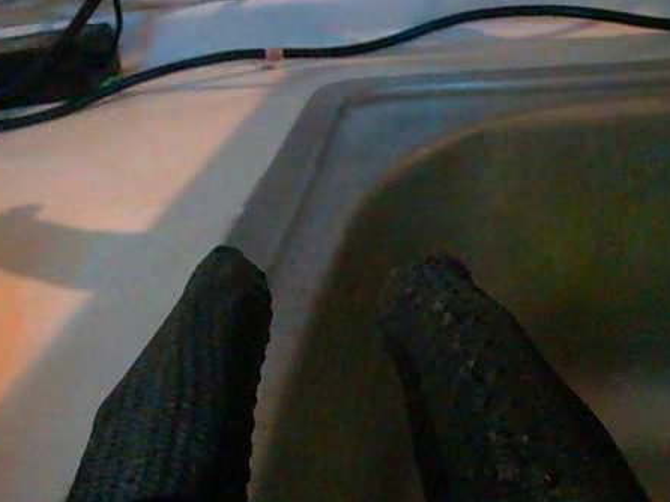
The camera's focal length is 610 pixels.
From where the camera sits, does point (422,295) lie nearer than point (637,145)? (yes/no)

yes

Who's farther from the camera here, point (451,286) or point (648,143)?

point (648,143)

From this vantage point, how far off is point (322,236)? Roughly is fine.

20cm

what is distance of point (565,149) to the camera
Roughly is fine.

26cm

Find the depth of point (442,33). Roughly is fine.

33cm

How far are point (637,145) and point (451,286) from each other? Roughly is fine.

21cm

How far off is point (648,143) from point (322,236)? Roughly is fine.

15cm

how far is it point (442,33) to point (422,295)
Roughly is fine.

28cm

